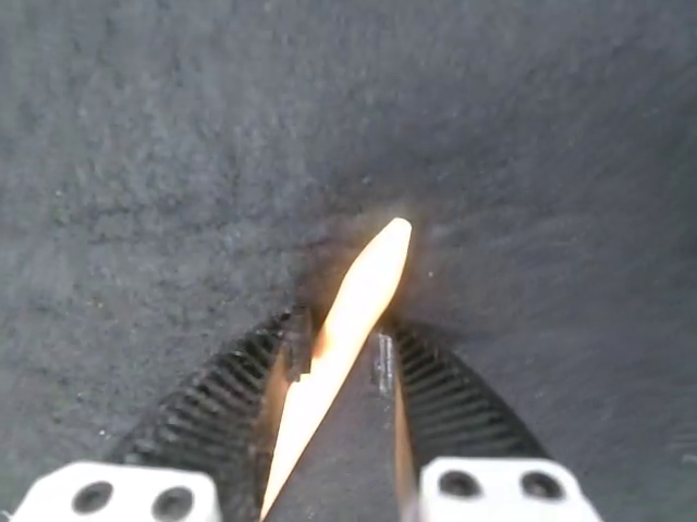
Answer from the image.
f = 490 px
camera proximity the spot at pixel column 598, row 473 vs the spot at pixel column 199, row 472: the spot at pixel column 199, row 472
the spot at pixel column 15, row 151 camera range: 10.6 centimetres
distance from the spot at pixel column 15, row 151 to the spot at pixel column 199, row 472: 8.0 centimetres
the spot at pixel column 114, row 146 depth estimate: 10.5 centimetres
